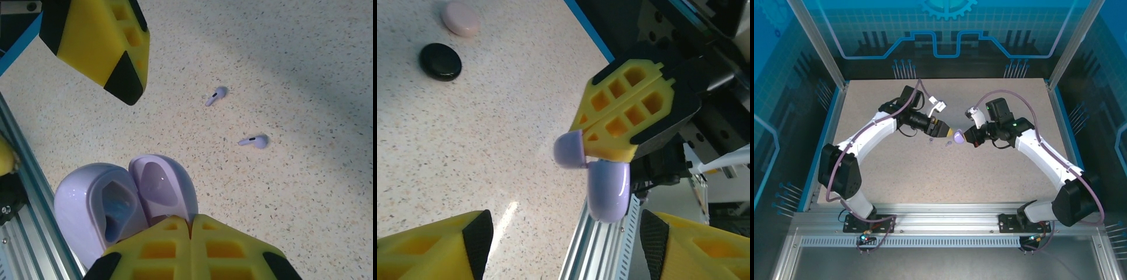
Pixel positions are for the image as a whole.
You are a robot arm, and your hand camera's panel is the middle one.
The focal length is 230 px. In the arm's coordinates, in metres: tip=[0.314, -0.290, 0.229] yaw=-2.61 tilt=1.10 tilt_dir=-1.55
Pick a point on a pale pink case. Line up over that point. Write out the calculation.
Pale pink case: pixel (461, 17)
Where the gripper would land: (426, 230)
Gap right in the picture ≈ -0.027 m, after correcting for the viewing angle (in raw pixels, the point is right of the landing spot)
Gap up in the picture ≈ 0.273 m
Picture right, in the arm's axes = (cos(yaw), sin(yaw)) = (cos(-2.61), sin(-2.61)) = (-0.862, -0.507)
Picture up, in the arm's axes = (-sin(yaw), cos(yaw)) = (0.507, -0.862)
Move = gap right × picture right + gap up × picture up = -0.027 × (-0.862, -0.507) + 0.273 × (0.507, -0.862) = (0.162, -0.222) m
New position = tip + move = (0.314, -0.290) + (0.162, -0.222) = (0.476, -0.512) m
Distance to move = √(0.162² + (-0.222)²) = 0.275 m
Lined up before the move (within 0.02 m)? 0.275 ≥ 0.02, so no
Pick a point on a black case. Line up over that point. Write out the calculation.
Black case: pixel (440, 60)
Where the gripper would land: (426, 230)
Gap right in the picture ≈ -0.035 m, after correcting for the viewing angle (in raw pixels, the point is right of the landing spot)
Gap up in the picture ≈ 0.193 m
Picture right, in the arm's axes = (cos(yaw), sin(yaw)) = (cos(-2.61), sin(-2.61)) = (-0.862, -0.507)
Picture up, in the arm's axes = (-sin(yaw), cos(yaw)) = (0.507, -0.862)
Move = gap right × picture right + gap up × picture up = -0.035 × (-0.862, -0.507) + 0.193 × (0.507, -0.862) = (0.128, -0.149) m
New position = tip + move = (0.314, -0.290) + (0.128, -0.149) = (0.442, -0.439) m
Distance to move = √(0.128² + (-0.149)²) = 0.196 m
Lined up before the move (within 0.02 m)? 0.196 ≥ 0.02, so no
